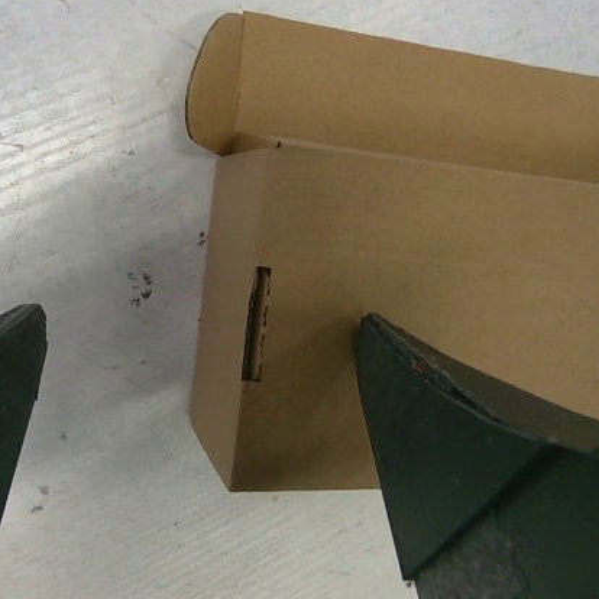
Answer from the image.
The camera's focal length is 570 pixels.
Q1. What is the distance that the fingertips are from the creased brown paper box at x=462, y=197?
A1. 8.0 cm

